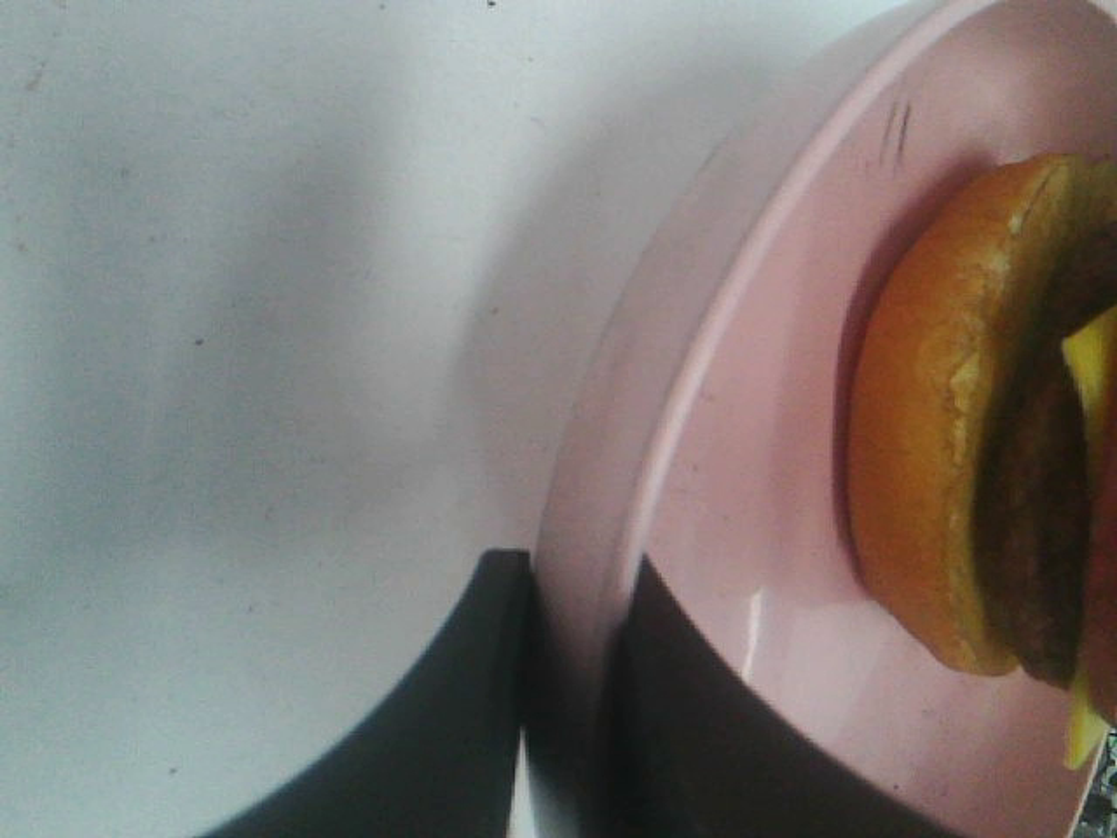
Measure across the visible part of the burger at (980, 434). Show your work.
Physical span: about 8.6 cm
Edges: (970, 673), (992, 169)
Apparent span = sqrt((992 - 970)^2 + (673 - 169)^2) = 504 px
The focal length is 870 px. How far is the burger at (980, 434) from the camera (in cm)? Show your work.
Distance from the camera = focal length * physical span / apparent span = 870 * 8.6 / 504 = 14.8 cm
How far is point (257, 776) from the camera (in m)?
0.158
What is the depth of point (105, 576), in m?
0.138
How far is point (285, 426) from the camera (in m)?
0.153
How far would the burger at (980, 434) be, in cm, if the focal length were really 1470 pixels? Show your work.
Distance from the camera = focal length * physical span / apparent span = 1470 * 8.6 / 504 = 25.1 cm
